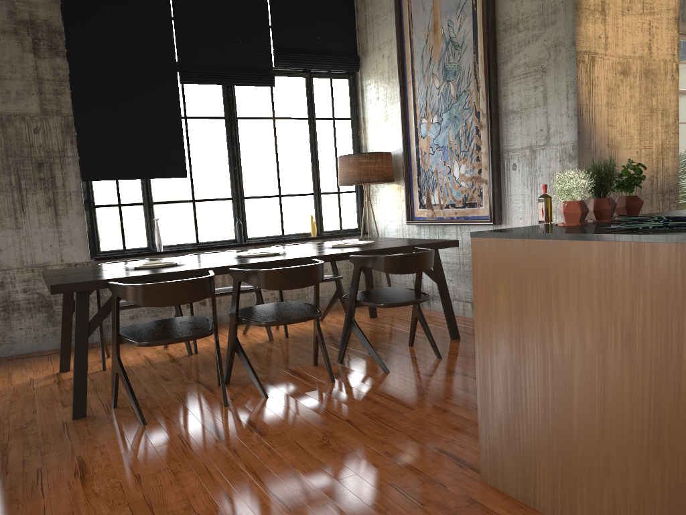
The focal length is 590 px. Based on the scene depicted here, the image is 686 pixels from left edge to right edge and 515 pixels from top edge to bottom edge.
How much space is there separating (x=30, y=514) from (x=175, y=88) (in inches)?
219

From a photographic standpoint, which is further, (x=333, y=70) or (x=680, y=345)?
(x=333, y=70)

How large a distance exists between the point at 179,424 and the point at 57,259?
11.9 feet

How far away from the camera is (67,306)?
565 cm

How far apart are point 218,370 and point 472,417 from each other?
2.12 metres

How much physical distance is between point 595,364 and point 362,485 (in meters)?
1.36

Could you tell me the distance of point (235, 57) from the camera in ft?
24.9

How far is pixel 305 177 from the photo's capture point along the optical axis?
8283 mm

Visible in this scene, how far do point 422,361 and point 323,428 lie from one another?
65.0 inches

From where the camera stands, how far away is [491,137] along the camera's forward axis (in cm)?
619

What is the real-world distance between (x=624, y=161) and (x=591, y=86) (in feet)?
2.71

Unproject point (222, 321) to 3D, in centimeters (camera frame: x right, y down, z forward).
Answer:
(-157, 59, 776)

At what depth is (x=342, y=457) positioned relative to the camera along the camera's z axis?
3.40 metres

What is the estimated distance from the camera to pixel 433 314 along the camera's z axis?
7350 mm

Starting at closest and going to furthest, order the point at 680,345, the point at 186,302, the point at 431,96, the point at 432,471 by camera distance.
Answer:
the point at 680,345, the point at 432,471, the point at 186,302, the point at 431,96

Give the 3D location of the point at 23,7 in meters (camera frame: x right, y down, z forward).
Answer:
(-3.46, -2.92, 6.43)

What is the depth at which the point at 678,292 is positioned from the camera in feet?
6.52

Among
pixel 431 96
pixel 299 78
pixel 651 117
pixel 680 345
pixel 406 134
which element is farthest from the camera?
pixel 299 78

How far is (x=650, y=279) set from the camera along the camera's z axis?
2.07 m

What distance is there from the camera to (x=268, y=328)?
654cm

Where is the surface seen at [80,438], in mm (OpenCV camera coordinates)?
(-1754, 1081, 3961)

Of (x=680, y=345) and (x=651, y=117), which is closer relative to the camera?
(x=680, y=345)

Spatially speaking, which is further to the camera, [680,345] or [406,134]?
[406,134]
